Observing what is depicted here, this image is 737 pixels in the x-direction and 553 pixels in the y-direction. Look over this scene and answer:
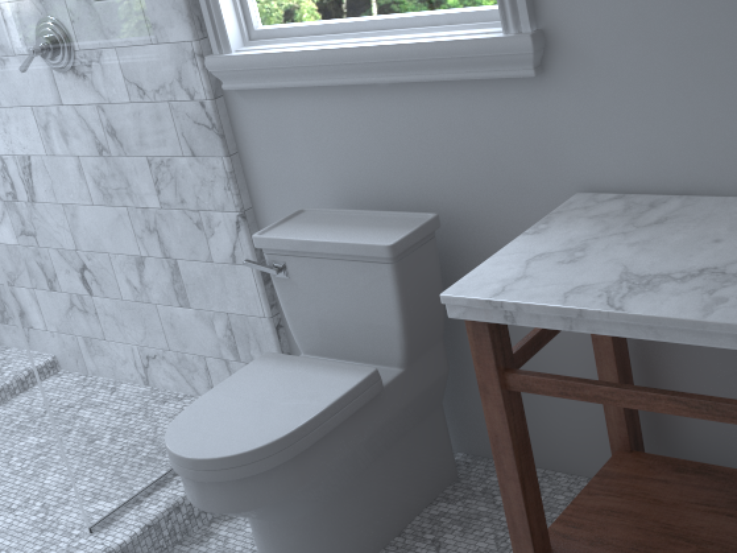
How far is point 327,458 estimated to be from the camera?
2.58m

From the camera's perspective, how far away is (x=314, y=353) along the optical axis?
2.94 metres

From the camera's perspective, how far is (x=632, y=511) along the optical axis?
2447 mm

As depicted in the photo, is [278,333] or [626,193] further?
[278,333]

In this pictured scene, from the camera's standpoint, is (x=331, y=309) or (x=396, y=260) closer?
(x=396, y=260)

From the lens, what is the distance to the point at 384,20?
2753 millimetres

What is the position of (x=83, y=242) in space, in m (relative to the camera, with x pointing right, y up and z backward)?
(-1.34, 0.16, -5.56)

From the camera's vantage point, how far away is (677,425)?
266cm

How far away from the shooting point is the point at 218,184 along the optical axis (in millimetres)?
5725

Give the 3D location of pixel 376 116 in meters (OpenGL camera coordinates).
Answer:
(0.02, 0.39, -2.84)

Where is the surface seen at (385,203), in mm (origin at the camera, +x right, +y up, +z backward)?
(44, 183, -2945)

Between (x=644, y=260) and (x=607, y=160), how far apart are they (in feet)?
1.40

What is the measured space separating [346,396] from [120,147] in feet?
10.9

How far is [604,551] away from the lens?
2347mm

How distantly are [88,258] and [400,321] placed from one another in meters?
3.19

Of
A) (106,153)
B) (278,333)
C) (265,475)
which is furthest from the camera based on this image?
(106,153)

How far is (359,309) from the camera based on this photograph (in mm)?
2770

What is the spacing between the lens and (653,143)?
240 cm

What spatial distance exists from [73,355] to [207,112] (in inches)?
111

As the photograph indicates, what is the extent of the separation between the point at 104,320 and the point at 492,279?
3.72 meters

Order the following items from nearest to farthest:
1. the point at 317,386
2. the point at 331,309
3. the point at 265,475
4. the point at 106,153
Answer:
the point at 265,475, the point at 317,386, the point at 331,309, the point at 106,153

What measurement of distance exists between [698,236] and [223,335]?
383 centimetres

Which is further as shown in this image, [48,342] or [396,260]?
[48,342]
